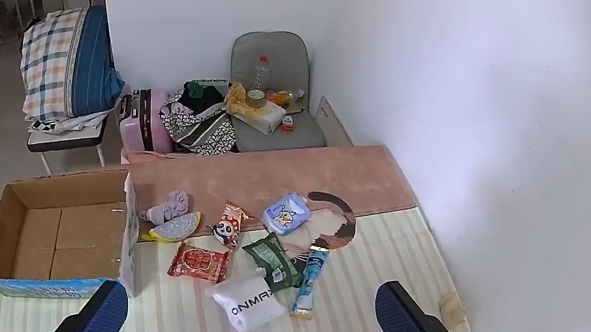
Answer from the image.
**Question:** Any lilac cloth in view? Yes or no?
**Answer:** yes

